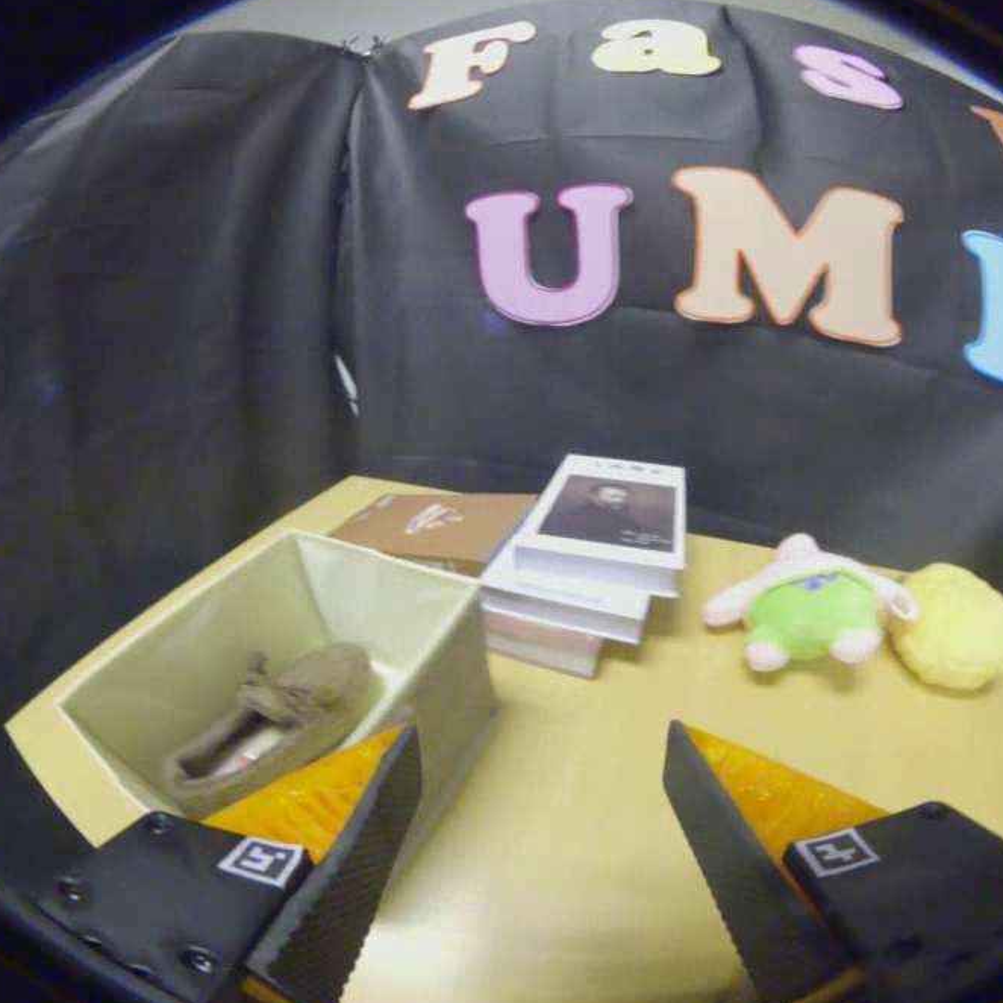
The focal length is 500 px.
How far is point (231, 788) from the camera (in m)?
0.241
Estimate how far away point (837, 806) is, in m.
0.084
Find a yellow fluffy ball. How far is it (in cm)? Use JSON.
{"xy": [958, 646], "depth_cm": 38.1}
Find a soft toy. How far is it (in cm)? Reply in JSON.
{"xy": [811, 600], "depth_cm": 43.0}
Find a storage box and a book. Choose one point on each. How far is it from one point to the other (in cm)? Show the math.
Storage box: at (312, 593), depth ≈ 43.3 cm
Book: at (602, 532), depth ≈ 50.5 cm
Gap across the image ≈ 28.6 cm
Depth gap = 50.5 − 43.3 = 7.2 cm
Straight-line distance = √(gap across the image² + depth gap²) = √(28.6² + 7.2²) = 29.5 cm
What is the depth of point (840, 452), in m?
0.702
